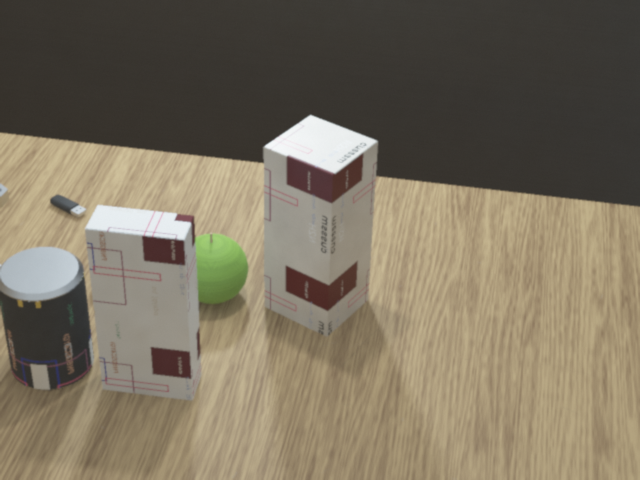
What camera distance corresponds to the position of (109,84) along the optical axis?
1.638 meters

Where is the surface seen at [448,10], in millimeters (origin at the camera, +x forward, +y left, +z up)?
(1489, -159, 284)

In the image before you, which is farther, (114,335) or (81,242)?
(81,242)

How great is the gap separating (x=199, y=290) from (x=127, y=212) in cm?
17.4

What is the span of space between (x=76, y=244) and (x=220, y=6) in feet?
1.443

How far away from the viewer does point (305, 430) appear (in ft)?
3.406

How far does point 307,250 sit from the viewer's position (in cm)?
109.5

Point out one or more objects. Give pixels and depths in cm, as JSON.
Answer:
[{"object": "can", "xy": [46, 318], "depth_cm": 101.8}]

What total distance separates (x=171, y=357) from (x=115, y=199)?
329 millimetres

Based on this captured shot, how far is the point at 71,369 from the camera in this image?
1.061 metres

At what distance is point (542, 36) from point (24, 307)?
77.2 cm

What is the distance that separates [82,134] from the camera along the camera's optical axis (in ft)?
5.557

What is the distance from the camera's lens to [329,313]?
112.3cm

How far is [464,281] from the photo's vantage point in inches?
47.73

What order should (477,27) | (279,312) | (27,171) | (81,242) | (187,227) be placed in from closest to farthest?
(187,227) < (279,312) < (81,242) < (27,171) < (477,27)

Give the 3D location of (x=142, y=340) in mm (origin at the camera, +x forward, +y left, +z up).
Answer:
(1030, 152, -86)

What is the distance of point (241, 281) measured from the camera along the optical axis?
1.153 m

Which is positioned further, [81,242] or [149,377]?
[81,242]
